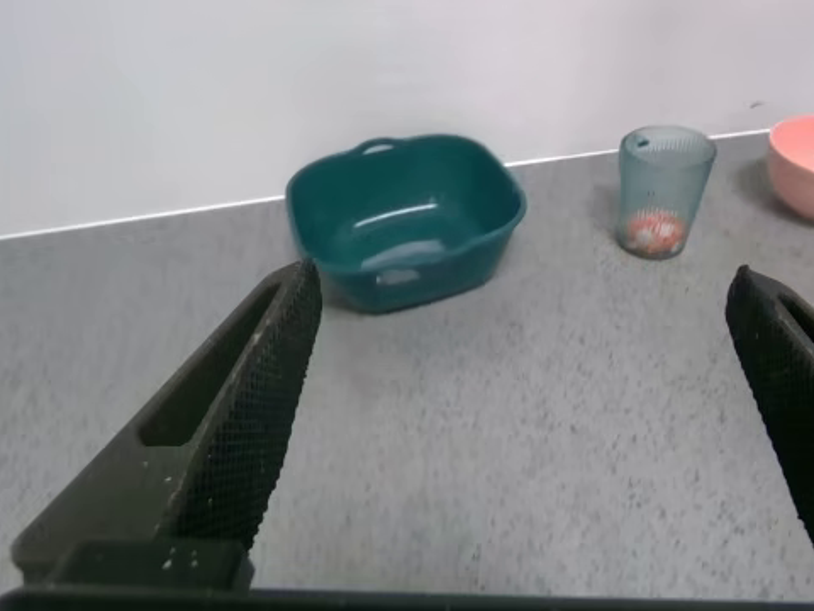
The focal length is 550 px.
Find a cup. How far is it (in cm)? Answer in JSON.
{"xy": [665, 167], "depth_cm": 47.7}
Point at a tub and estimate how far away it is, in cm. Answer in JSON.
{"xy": [404, 219], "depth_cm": 61.4}
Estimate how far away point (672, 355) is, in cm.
46.0
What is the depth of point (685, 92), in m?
0.682
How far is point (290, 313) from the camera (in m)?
0.104
